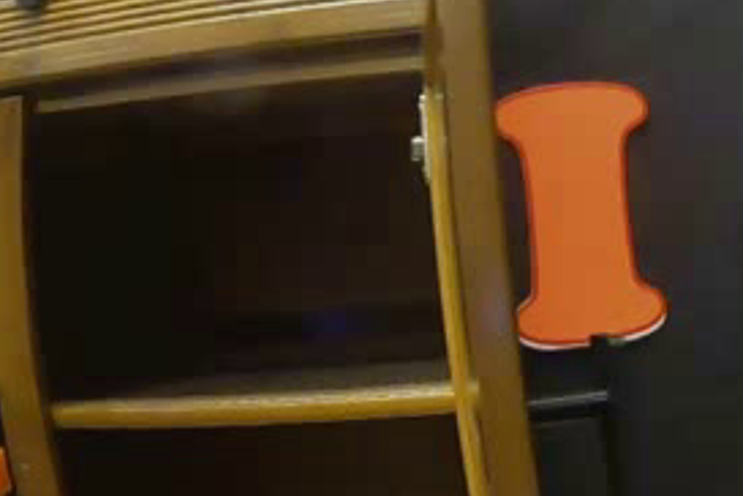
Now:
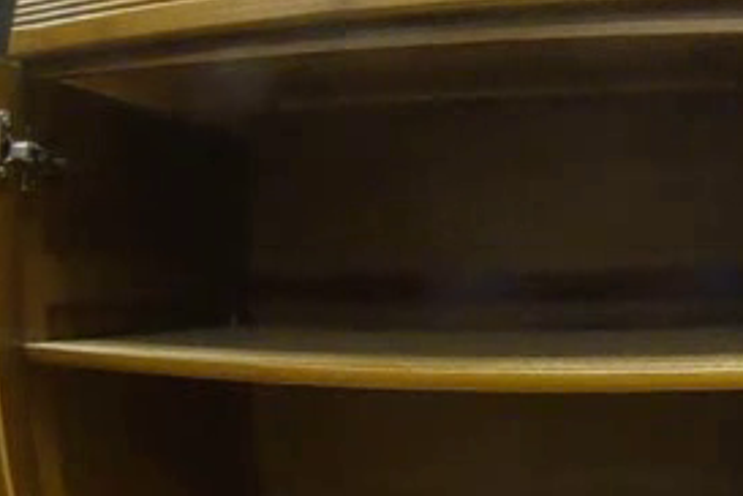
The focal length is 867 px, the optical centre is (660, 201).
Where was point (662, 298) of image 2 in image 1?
[388, 333]
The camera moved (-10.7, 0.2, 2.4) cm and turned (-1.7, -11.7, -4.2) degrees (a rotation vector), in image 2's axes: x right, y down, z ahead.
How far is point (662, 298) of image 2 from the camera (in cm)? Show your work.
In image 1: (388, 333)
Lens distortion: too large to triangulate
Depth ≈ 83.5 cm
